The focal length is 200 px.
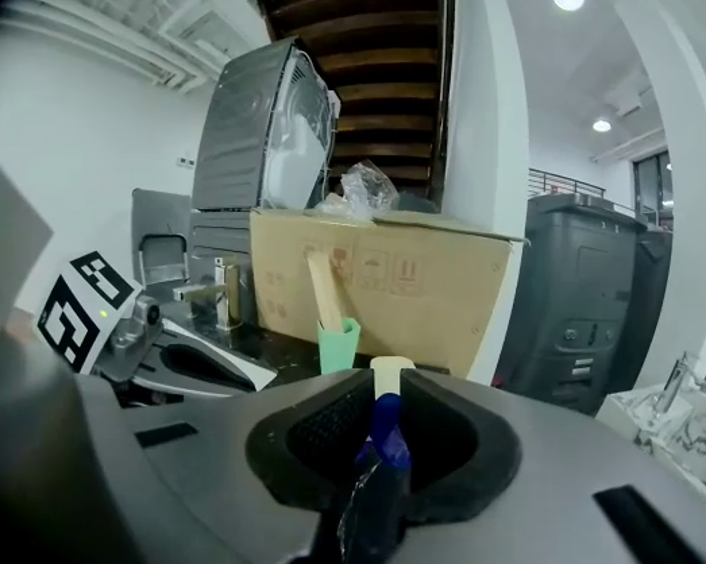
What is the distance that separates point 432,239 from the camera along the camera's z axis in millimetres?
294

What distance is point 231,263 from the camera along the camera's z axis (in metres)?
0.439

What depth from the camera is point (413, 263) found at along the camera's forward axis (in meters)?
0.316

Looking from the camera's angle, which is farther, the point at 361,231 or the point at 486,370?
the point at 486,370

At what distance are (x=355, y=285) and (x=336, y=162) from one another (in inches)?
88.69

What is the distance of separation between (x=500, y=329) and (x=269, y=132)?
1.080 m

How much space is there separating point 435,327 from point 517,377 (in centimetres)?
60.5

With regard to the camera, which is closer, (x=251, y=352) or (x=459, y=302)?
(x=459, y=302)

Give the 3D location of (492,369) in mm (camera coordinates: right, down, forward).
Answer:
(412, 273, 509)

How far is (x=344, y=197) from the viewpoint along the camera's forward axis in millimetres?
475

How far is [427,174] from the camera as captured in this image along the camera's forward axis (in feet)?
6.256

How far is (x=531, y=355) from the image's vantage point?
0.556 meters

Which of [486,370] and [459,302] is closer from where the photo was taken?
[459,302]

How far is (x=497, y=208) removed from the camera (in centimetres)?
43.8

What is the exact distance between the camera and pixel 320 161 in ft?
3.233

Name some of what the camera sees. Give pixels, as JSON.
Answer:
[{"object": "blue cap", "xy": [385, 441]}]

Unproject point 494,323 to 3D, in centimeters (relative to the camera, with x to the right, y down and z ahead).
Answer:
(38.9, 12.1, 48.1)

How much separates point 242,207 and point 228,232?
0.130 metres
